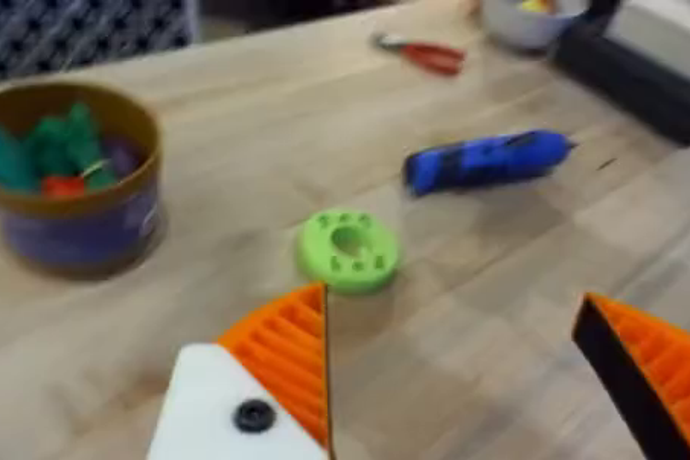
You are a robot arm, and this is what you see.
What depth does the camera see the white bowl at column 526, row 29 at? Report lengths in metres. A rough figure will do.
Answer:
0.79
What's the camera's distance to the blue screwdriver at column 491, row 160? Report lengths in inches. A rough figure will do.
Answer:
23
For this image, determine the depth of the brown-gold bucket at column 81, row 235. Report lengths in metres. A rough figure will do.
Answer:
0.39
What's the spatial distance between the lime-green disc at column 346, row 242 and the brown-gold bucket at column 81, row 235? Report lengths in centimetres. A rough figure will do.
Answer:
22
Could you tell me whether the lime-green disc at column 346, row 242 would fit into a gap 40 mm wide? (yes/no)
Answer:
No.
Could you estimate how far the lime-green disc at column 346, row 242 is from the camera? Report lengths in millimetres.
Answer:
502
